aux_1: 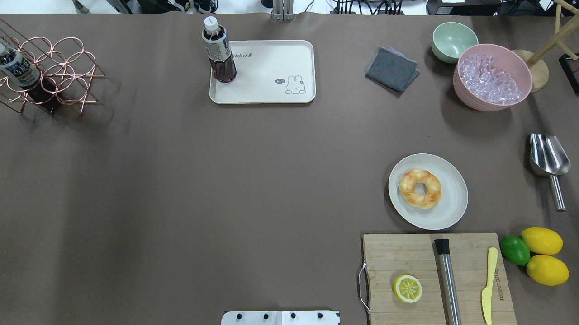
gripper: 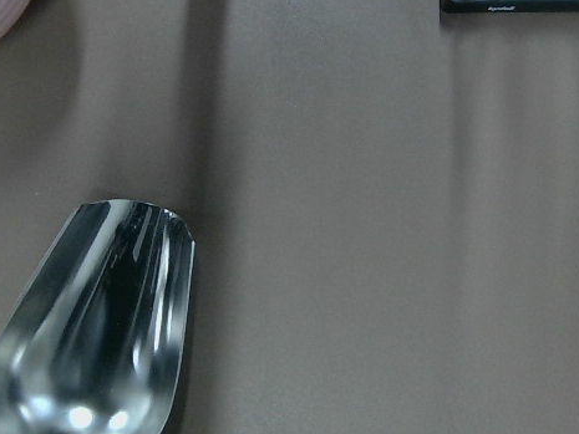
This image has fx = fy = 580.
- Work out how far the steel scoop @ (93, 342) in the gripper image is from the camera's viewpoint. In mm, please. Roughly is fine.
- About 310mm
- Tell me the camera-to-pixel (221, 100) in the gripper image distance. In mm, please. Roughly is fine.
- About 341mm
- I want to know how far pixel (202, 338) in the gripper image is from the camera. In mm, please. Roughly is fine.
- About 338mm
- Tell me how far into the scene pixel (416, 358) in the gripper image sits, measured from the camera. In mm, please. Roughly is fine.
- About 339mm
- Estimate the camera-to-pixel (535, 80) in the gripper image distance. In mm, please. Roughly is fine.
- About 343mm
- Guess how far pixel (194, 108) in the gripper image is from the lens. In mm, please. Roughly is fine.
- About 341mm
